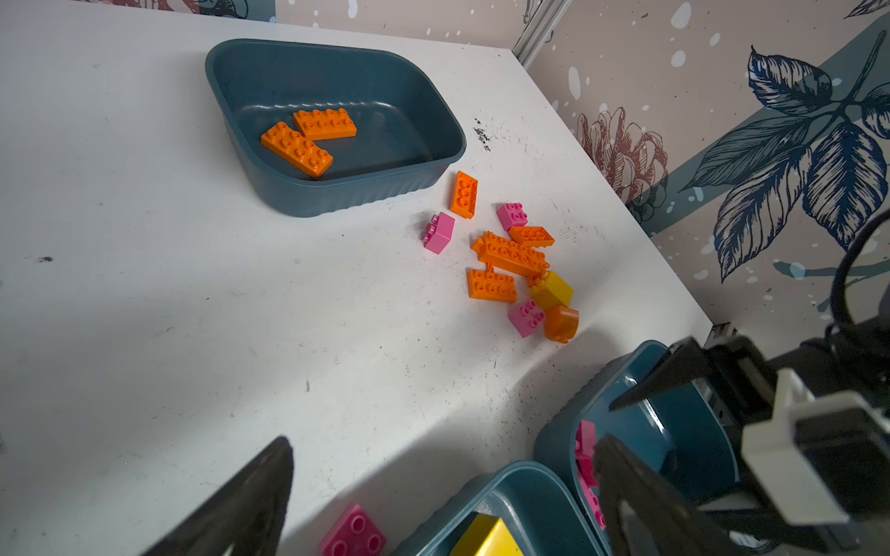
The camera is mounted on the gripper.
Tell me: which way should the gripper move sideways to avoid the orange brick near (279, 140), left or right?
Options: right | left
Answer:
right
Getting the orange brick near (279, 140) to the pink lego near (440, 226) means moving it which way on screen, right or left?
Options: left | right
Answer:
right
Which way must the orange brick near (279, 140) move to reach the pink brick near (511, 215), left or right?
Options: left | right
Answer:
right
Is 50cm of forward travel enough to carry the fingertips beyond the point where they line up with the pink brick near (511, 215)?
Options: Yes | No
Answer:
Yes
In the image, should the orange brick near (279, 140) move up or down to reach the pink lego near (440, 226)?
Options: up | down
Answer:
down
